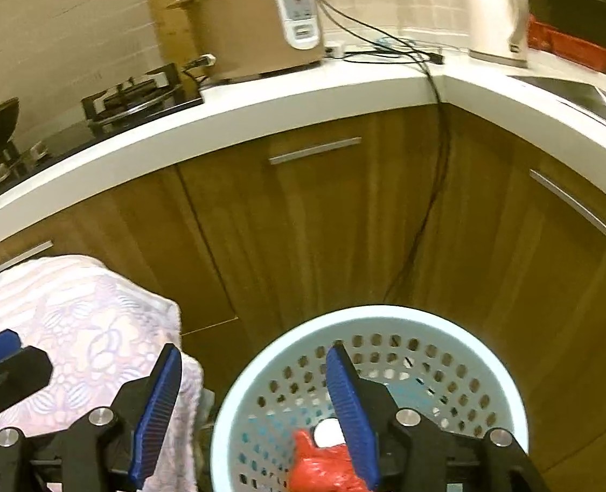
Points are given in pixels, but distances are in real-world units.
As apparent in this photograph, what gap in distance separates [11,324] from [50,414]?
18.0cm

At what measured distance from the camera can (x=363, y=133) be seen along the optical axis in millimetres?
485

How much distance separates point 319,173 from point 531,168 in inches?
12.60

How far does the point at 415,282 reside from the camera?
28.53 inches

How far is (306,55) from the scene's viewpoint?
1.766 ft

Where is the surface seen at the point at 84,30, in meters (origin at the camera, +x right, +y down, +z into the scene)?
(-0.573, -0.629, 0.631)

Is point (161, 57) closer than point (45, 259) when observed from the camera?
No

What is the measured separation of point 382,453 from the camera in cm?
6.5

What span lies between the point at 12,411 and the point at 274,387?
0.276 m

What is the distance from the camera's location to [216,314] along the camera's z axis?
604 mm

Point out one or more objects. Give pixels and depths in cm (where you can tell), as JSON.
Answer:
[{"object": "pale kettle", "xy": [496, 14]}, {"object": "rice cooker", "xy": [257, 14], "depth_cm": 46.3}, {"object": "pale blue perforated basket", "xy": [494, 380], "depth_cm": 24.4}, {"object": "crumpled red plastic bag", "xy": [333, 479], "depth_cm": 28.2}]

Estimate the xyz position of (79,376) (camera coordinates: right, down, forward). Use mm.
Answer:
(-201, 117, 234)

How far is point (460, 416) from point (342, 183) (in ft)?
1.248

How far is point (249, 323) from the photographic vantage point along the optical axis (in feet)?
2.123

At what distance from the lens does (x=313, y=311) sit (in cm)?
68.5

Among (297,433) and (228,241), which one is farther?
(228,241)

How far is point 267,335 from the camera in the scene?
2.245ft

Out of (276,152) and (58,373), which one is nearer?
(58,373)
